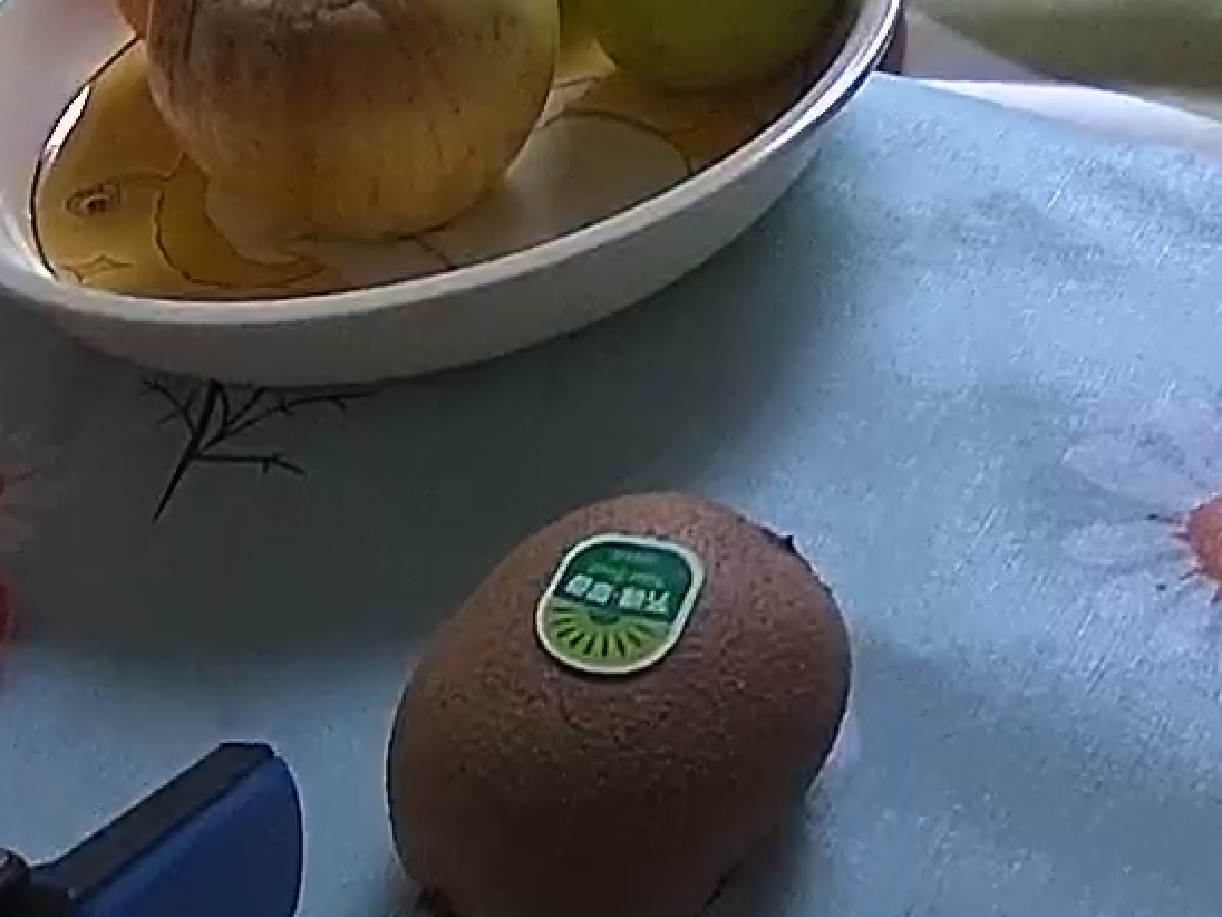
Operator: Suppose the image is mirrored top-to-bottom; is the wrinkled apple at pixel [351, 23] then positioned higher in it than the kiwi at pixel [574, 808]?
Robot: No
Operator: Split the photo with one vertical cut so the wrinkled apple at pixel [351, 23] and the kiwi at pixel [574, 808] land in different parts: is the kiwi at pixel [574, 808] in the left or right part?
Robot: Right
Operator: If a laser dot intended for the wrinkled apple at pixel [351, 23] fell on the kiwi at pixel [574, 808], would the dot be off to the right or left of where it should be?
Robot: Right
